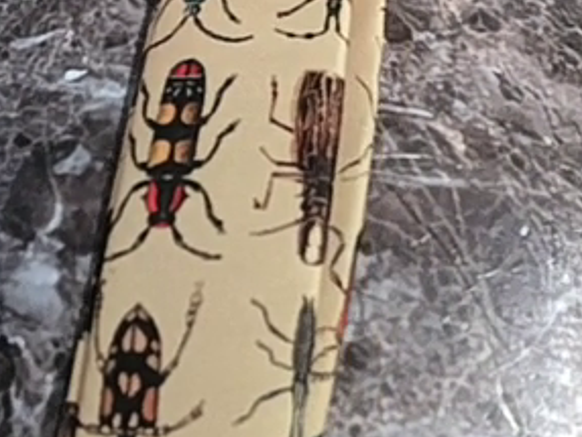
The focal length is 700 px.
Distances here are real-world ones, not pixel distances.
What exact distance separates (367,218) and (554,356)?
0.129ft

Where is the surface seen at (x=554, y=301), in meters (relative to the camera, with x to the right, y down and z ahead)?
(0.046, 0.013, 0.114)

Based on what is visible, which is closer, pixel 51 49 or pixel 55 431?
pixel 55 431

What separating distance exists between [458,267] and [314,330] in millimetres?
29

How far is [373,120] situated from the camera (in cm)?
12.5

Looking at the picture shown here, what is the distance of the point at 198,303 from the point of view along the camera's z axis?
101 mm

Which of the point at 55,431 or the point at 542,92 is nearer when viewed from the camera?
the point at 55,431

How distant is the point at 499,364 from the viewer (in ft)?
0.360

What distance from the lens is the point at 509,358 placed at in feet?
0.361

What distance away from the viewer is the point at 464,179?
12.2 centimetres

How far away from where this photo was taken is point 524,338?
0.366 feet

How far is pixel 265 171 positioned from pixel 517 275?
46mm

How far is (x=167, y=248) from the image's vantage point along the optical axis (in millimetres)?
104

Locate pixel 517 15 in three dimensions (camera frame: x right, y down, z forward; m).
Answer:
(0.048, -0.043, 0.138)

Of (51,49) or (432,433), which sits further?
(51,49)

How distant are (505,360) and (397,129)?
4.4cm

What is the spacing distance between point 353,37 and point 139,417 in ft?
0.247

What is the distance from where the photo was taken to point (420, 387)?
0.108 meters

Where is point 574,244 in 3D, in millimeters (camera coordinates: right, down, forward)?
(51, 3, 118)

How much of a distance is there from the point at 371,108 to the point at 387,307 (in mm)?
36

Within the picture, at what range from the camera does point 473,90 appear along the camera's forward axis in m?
0.130
